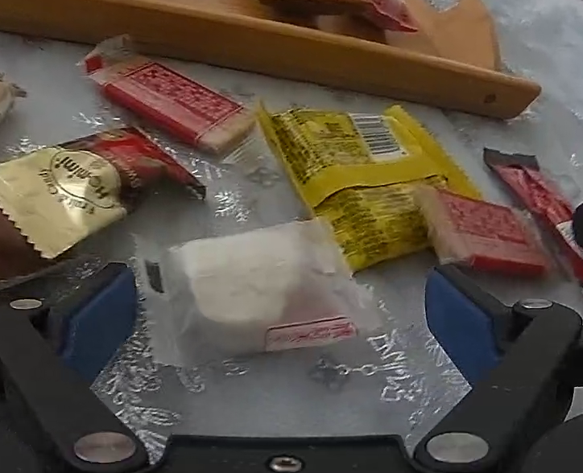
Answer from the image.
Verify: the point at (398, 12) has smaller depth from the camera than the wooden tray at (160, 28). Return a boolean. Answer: False
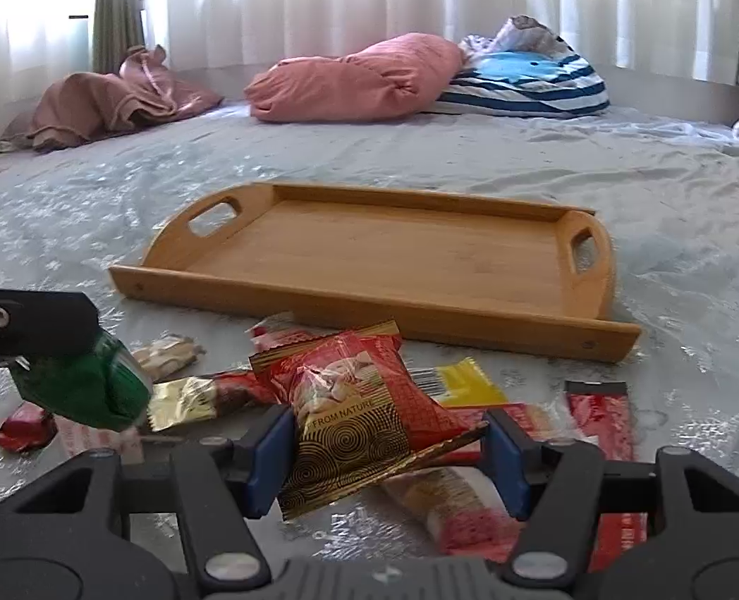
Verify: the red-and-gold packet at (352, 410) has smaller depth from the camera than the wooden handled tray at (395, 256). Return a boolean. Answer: True
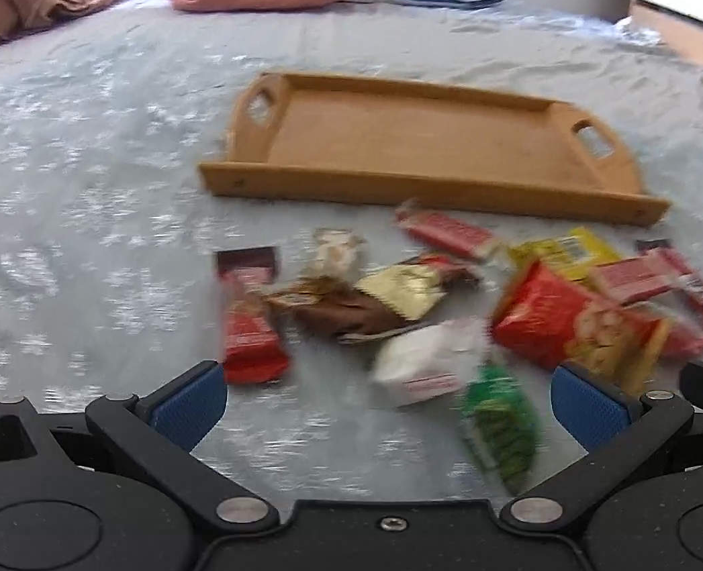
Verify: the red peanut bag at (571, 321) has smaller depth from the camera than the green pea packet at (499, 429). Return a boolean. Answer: False
